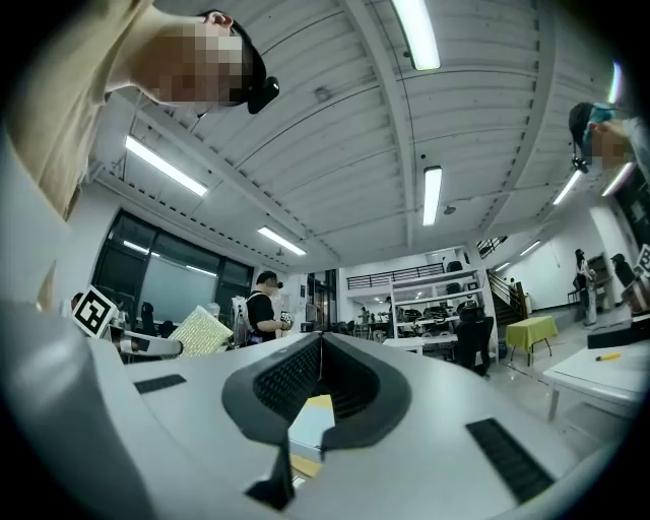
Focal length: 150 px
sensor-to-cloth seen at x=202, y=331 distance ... 0.23 m.
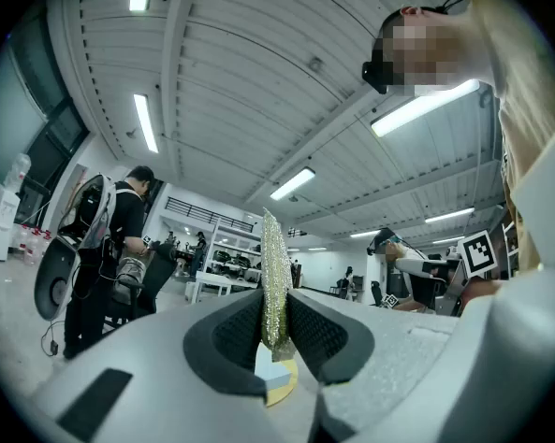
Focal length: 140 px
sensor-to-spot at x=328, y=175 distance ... 2.58 m.
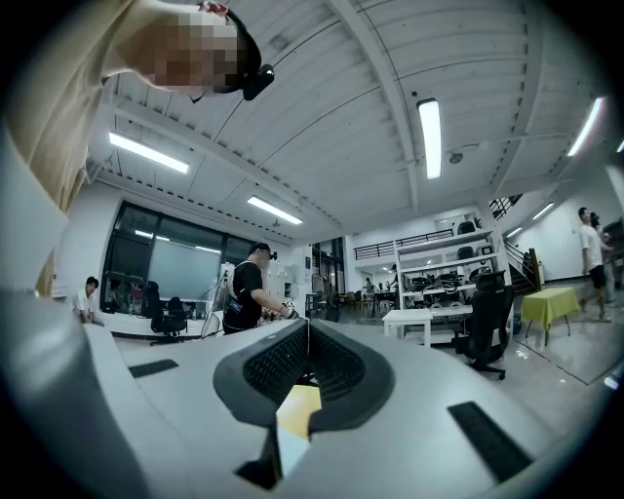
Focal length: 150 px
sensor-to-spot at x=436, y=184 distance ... 2.22 m.
